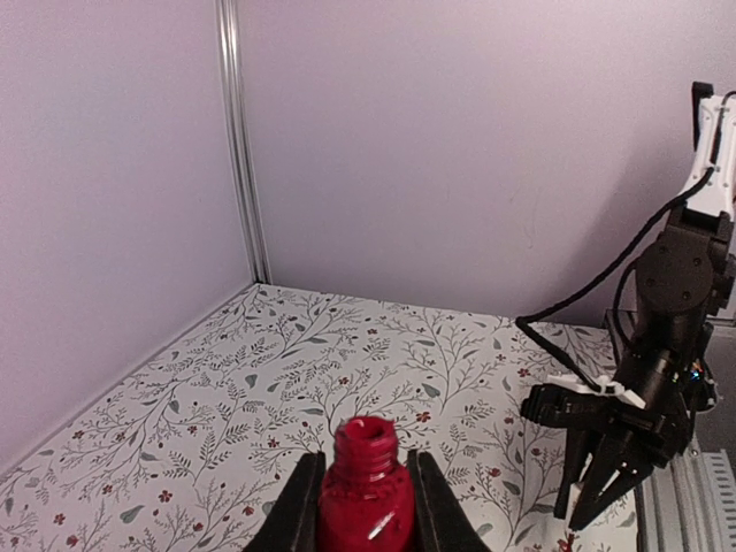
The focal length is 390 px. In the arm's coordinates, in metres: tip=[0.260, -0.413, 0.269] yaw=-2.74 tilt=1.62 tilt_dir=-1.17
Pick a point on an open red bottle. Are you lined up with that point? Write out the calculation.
Open red bottle: pixel (366, 489)
Where the gripper would land if it went straight down: below the image
Error right in the image ≈ 0.002 m
Error up in the image ≈ -0.021 m, ignoring height (the point only appears above the landing spot because of the viewpoint)
Image right, in the arm's axes = (cos(yaw), sin(yaw)) = (cos(-2.74), sin(-2.74)) = (-0.920, -0.391)
Image up, in the arm's axes = (-sin(yaw), cos(yaw)) = (0.391, -0.920)
Move = error right · image right + error up · image up = 0.002 · (-0.920, -0.391) + (-0.021) · (0.391, -0.920) = (-0.010, 0.019) m
New position = tip + move = (0.260, -0.413) + (-0.010, 0.019) = (0.250, -0.394) m
Distance to move = √((-0.010)² + 0.019²) = 0.021 m
Lined up (within 0.02 m)? 0.021 ≥ 0.02, so no
